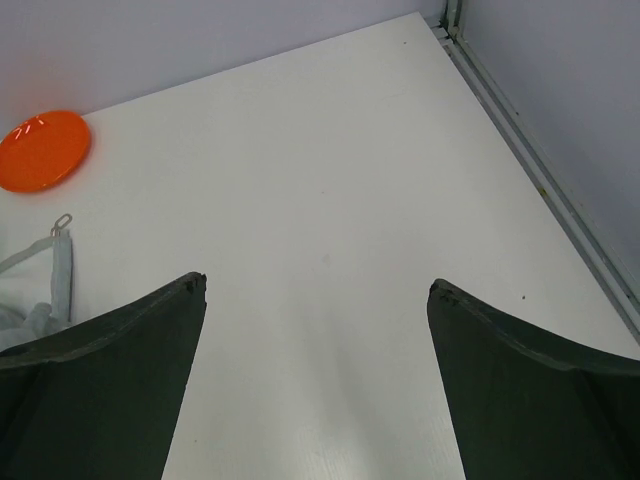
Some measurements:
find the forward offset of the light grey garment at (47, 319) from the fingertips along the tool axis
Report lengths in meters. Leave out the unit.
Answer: 0.129
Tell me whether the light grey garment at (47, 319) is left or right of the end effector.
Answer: left
